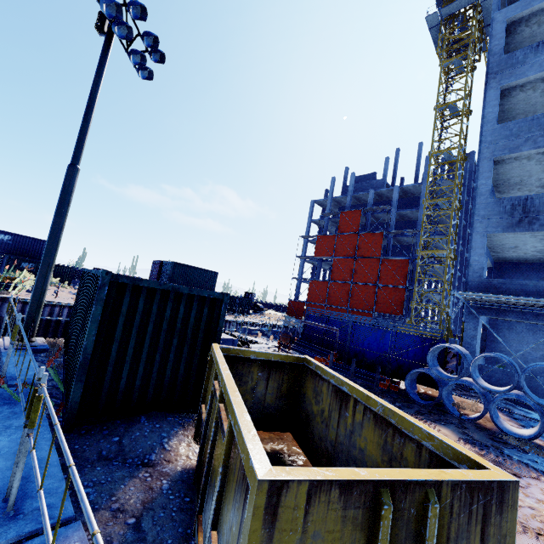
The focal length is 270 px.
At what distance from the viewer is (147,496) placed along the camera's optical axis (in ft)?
10.9

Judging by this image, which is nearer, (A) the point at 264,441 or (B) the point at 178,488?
(B) the point at 178,488

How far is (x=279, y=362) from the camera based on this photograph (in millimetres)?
5168

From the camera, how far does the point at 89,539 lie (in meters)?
2.69

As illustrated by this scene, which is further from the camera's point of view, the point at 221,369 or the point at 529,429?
the point at 529,429

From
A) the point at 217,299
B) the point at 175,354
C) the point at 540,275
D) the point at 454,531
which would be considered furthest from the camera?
the point at 540,275

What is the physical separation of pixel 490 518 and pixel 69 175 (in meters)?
11.4

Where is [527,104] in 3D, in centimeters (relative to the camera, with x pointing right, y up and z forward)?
(1461, 955, 1555)

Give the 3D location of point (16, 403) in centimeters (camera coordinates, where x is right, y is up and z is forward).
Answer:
(-458, -235, 488)

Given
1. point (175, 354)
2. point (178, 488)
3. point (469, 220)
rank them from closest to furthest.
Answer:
point (178, 488) → point (175, 354) → point (469, 220)

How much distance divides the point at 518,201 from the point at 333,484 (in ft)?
54.1

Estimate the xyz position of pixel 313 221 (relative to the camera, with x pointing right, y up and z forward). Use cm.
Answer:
(801, 983, 5288)

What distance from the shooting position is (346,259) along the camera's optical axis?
43.3m

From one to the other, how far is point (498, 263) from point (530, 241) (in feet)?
16.7

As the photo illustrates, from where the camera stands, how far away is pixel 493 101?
14.3 metres

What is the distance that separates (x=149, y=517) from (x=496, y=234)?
16.5 meters

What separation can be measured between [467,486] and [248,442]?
143 centimetres

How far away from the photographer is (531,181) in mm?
15930

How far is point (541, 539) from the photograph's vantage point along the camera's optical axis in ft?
13.1

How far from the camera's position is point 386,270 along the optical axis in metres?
38.6

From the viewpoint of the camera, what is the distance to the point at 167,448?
4.26 m

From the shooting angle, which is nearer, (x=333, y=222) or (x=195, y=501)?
(x=195, y=501)

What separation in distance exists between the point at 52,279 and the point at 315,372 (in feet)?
122
